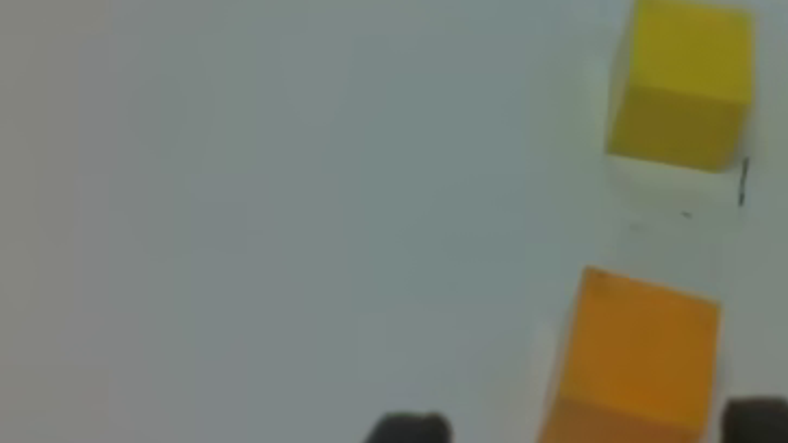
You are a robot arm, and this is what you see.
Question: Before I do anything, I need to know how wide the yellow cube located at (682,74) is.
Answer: about 0.044 m

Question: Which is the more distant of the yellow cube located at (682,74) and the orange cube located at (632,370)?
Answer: the yellow cube

